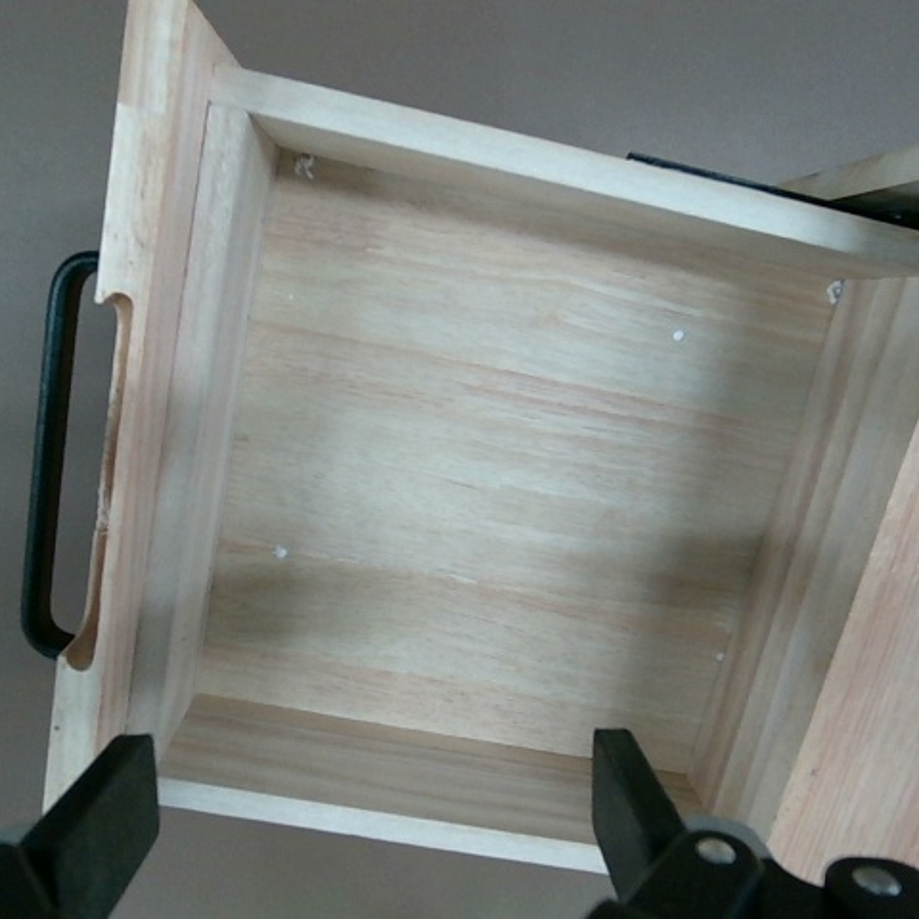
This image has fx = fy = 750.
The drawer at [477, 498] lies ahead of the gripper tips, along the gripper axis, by 19.7 cm.
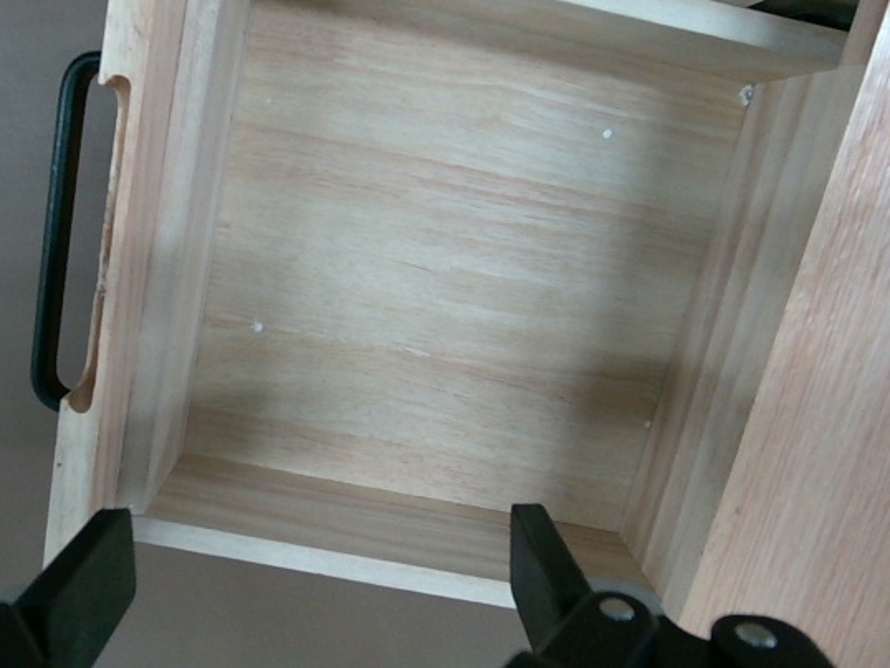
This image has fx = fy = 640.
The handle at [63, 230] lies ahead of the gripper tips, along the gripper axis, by 14.0 cm.
